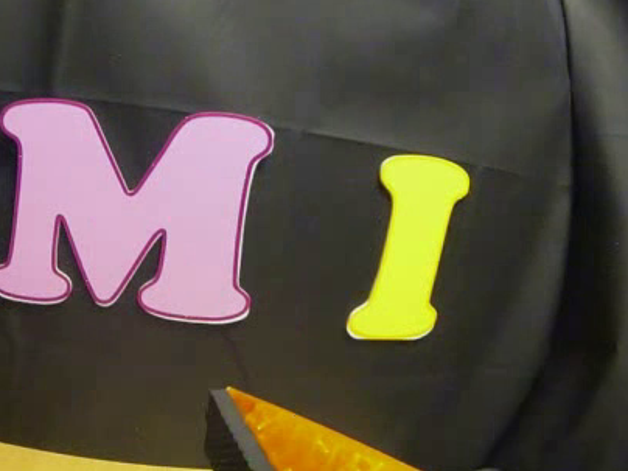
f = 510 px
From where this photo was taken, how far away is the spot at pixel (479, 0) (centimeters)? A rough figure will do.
I'd say 82cm.

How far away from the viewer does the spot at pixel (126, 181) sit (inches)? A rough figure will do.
It's about 23in away.

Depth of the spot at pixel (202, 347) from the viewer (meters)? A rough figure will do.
Looks like 0.67m.

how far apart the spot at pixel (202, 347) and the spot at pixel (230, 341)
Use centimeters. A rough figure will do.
Approximately 4cm.

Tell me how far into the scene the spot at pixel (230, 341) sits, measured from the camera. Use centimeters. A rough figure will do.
Looks like 68cm.

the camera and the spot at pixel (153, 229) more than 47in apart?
No.

